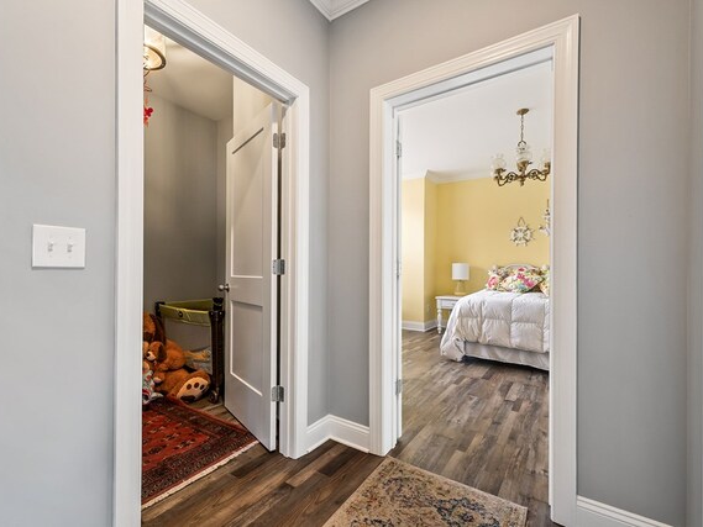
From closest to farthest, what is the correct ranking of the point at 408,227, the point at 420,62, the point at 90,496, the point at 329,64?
the point at 90,496
the point at 420,62
the point at 329,64
the point at 408,227

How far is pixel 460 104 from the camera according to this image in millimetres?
3345

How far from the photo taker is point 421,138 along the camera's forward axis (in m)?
4.28

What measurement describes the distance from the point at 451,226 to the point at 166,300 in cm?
481

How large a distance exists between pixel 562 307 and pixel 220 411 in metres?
2.25

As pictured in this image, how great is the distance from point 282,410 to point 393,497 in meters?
0.71

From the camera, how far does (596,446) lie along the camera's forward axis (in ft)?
4.42

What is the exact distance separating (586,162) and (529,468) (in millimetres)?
1544

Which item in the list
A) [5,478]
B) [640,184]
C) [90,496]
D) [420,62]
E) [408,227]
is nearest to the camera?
[5,478]

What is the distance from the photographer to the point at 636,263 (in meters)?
1.29

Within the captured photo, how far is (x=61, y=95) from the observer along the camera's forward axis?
953mm

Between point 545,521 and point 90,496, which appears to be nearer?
point 90,496

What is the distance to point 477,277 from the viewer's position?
595cm

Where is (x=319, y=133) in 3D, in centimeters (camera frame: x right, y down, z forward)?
(-20, -79, 203)

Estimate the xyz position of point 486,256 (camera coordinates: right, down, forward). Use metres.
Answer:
(2.33, -0.13, 5.89)

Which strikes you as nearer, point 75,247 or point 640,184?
point 75,247

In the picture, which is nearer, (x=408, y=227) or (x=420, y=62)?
(x=420, y=62)

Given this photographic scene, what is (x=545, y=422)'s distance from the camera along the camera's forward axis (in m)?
2.33

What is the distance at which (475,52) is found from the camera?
1.62 m

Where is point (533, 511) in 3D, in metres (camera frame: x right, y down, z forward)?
(0.78, 1.07, 1.47)

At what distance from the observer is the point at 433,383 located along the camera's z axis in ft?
10.3

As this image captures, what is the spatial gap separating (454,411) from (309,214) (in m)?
1.81

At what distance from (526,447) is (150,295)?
11.4 ft
